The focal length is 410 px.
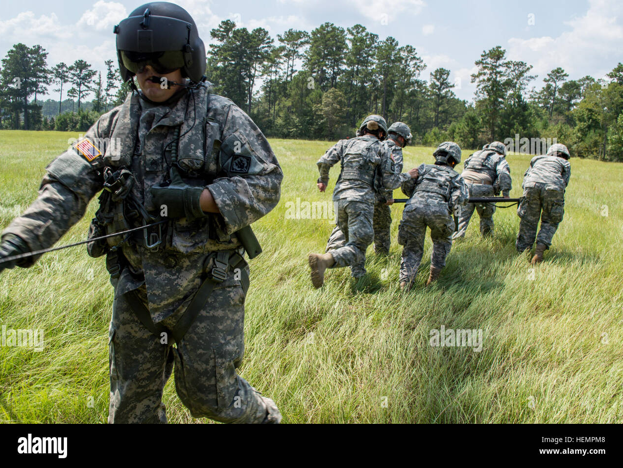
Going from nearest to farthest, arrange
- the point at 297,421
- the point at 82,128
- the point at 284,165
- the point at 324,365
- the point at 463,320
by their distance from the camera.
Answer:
the point at 297,421 → the point at 324,365 → the point at 463,320 → the point at 284,165 → the point at 82,128

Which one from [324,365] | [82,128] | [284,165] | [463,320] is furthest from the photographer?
[82,128]

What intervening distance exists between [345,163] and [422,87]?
71032mm

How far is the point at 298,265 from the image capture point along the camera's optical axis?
17.0 ft

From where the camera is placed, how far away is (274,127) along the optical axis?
2288 inches

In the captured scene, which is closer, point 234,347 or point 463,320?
point 234,347

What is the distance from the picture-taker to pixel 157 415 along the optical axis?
211cm

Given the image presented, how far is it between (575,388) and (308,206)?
622 cm

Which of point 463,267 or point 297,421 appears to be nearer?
point 297,421

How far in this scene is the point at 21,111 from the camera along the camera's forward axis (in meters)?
57.6

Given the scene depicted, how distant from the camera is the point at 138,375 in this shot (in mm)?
1970

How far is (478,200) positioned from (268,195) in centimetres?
502

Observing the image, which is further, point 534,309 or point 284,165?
point 284,165

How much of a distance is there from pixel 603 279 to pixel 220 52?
2311 inches

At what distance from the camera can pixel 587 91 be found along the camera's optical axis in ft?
157

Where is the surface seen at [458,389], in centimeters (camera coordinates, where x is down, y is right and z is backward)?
(118, 112, -307)

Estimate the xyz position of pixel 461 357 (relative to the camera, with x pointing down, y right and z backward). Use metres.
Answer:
(1.07, 1.30, -3.50)

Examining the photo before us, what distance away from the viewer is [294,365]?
10.2ft

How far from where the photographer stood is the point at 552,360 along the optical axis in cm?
353

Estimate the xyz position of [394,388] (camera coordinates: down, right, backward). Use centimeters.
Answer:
(112, 60, -293)

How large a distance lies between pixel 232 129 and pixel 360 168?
11.2ft

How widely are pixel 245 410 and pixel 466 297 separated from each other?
3531 millimetres

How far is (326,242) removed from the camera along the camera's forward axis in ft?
21.3
